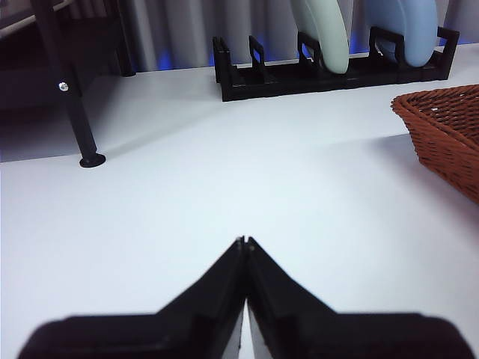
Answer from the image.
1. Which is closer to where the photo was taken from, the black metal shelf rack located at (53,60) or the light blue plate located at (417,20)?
the black metal shelf rack
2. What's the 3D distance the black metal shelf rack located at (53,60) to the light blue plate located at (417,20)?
19.6 inches
